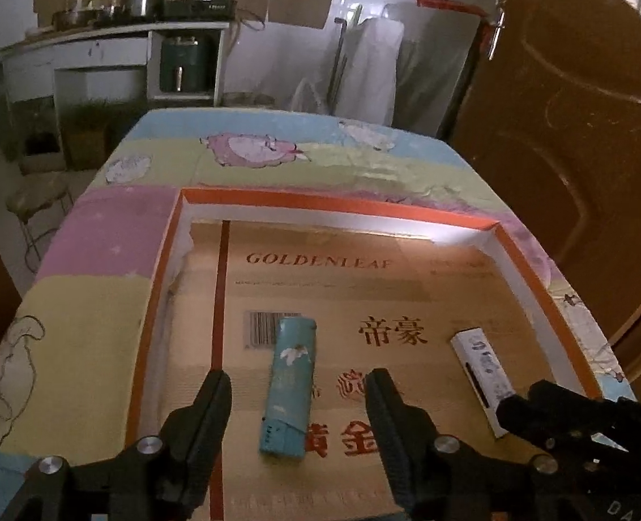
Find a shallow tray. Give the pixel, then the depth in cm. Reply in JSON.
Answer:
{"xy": [169, 255], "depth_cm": 21.3}

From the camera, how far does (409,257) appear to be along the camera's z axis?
0.288m

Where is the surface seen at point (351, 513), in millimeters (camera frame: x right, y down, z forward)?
(16, 119, 133)

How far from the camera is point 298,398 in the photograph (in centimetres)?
16.2

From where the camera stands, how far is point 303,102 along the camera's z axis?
120.9 cm

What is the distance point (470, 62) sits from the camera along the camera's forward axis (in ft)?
3.181

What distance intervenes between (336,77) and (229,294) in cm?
185.0

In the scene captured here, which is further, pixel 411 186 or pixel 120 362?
pixel 411 186

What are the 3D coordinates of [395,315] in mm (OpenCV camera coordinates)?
(52, 37, 233)

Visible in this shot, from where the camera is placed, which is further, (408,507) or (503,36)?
(503,36)

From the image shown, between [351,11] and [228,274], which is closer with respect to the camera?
[228,274]

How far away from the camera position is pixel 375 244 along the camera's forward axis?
292 millimetres

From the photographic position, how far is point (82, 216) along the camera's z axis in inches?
9.85

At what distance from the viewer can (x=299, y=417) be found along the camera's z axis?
0.508 feet

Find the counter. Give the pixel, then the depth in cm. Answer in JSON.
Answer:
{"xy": [78, 345], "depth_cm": 16.5}

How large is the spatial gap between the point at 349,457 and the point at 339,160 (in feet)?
1.133

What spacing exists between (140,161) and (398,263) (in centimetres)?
29.3

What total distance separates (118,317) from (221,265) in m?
0.081

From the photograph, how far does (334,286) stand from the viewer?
9.54 inches
